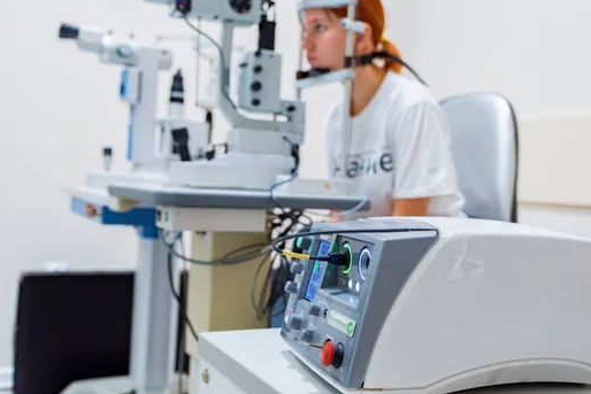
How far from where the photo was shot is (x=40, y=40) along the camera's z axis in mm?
2266

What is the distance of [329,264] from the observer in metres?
0.69

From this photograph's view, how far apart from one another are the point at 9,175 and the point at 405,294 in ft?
6.74

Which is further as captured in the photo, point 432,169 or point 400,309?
point 432,169

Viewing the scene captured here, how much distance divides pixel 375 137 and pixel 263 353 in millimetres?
945

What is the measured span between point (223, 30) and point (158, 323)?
3.11 ft

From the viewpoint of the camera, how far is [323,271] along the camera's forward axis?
0.70 metres

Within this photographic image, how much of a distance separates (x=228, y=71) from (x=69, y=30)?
2.21 feet

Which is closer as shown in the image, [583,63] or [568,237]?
[568,237]

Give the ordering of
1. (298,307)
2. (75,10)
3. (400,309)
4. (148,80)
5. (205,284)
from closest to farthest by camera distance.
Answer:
(400,309) < (298,307) < (205,284) < (148,80) < (75,10)

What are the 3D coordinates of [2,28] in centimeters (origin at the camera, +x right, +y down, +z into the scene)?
(-110, -64, 221)

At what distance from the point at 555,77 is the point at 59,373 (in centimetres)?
206

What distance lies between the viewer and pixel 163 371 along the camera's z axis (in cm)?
186

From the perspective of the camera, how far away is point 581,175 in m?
1.93

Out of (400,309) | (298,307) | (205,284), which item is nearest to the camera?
(400,309)

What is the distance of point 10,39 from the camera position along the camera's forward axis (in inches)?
87.5

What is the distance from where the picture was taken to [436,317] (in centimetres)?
60

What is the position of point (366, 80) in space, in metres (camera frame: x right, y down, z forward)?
(0.20, -0.32, 1.61)

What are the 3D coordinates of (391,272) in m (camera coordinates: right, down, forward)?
(0.10, 0.08, 0.58)

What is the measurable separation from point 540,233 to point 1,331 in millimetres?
2200

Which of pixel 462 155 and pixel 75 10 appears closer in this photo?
pixel 462 155

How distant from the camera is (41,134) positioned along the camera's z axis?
7.48ft

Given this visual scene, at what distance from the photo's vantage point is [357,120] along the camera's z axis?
1.63 meters
